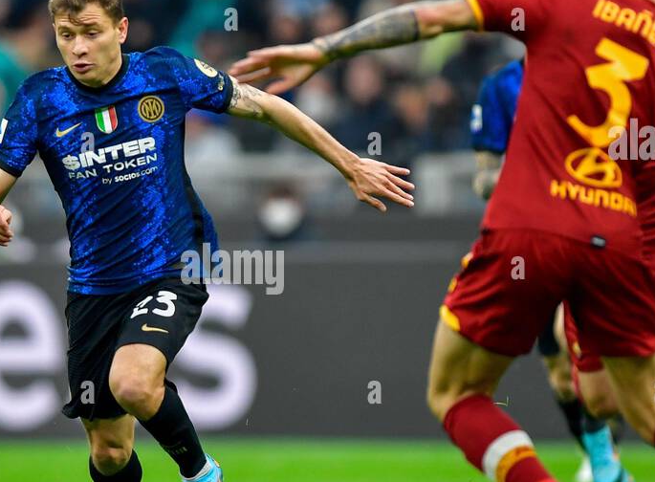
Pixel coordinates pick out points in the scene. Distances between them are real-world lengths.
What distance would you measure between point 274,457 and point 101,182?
7.76 metres

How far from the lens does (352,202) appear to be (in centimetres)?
1790

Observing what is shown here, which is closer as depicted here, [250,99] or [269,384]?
[250,99]

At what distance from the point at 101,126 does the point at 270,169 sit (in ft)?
31.5

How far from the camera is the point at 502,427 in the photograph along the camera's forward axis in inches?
276

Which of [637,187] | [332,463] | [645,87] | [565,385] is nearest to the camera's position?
[645,87]

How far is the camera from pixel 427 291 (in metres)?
16.3

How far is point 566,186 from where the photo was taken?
6892 mm

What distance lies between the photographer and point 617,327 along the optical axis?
22.9 feet

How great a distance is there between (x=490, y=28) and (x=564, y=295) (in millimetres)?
1001

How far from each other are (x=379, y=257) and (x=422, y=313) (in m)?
0.62

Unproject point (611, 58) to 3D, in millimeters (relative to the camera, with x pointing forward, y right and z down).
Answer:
(6926, 1021, -655)

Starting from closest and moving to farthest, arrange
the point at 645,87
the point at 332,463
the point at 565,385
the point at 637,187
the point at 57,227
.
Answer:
1. the point at 645,87
2. the point at 637,187
3. the point at 565,385
4. the point at 332,463
5. the point at 57,227

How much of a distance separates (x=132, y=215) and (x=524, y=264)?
1927 mm

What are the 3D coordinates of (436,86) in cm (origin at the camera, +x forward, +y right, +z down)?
(1844, 105, -149)

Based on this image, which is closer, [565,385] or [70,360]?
[70,360]

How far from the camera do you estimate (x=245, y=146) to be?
19.3m

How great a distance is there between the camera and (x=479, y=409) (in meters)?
7.04

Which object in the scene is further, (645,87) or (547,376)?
(547,376)

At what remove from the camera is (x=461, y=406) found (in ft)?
23.2

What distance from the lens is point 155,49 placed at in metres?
8.27

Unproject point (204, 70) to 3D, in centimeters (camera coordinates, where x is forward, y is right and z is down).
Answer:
(813, -53, -73)

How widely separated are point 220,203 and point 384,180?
1026cm
